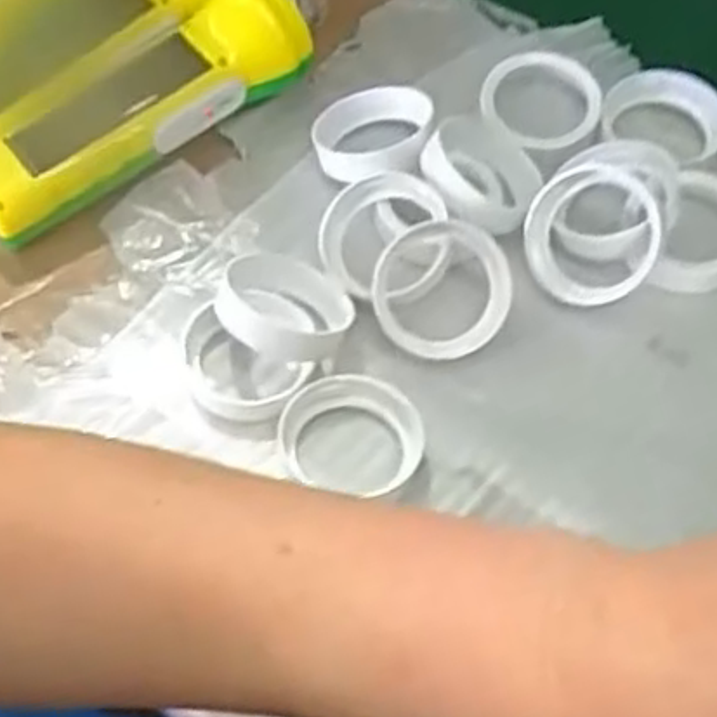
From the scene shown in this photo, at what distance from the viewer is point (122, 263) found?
45.7 cm

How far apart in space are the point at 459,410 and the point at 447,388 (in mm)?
11

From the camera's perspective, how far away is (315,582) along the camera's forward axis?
0.793ft

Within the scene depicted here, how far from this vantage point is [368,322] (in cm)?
43.8

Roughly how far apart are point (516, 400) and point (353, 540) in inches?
7.18

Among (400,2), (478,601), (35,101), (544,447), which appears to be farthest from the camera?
(400,2)

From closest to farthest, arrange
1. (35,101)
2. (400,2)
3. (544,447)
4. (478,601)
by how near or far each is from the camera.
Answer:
(478,601), (544,447), (35,101), (400,2)

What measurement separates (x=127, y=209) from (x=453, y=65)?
16.9 cm

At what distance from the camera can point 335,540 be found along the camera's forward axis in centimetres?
24.9

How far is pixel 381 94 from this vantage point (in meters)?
0.48

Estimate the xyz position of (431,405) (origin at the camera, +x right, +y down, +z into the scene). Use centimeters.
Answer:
(2.8, 1.8, 41.6)

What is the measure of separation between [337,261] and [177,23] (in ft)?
0.46

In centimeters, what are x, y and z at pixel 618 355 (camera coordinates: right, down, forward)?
(10.4, -0.1, 43.4)

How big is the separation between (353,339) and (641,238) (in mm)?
120

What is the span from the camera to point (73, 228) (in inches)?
18.37

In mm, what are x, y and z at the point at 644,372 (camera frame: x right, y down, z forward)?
(113, 6, 431)

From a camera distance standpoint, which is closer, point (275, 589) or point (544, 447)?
point (275, 589)

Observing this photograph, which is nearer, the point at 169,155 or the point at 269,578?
the point at 269,578

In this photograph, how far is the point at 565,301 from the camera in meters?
0.44

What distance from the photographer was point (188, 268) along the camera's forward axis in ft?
1.50

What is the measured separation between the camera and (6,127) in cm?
45.3

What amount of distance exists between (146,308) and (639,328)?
20.2 centimetres

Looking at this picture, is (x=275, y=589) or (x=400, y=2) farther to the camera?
(x=400, y=2)
